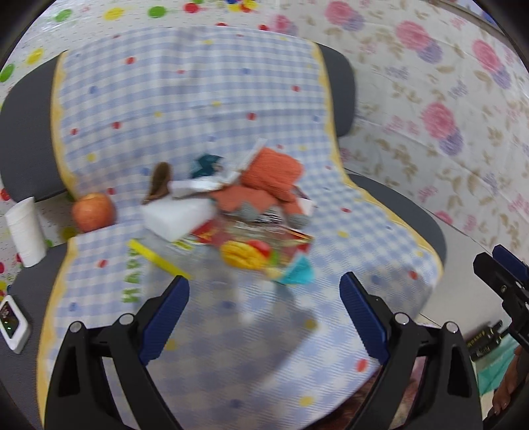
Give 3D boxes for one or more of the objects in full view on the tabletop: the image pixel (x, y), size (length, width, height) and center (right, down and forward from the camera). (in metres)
clear plastic bag: [280, 251], [0.114, 0.068, 0.028], [-0.004, 0.030, 0.217] m

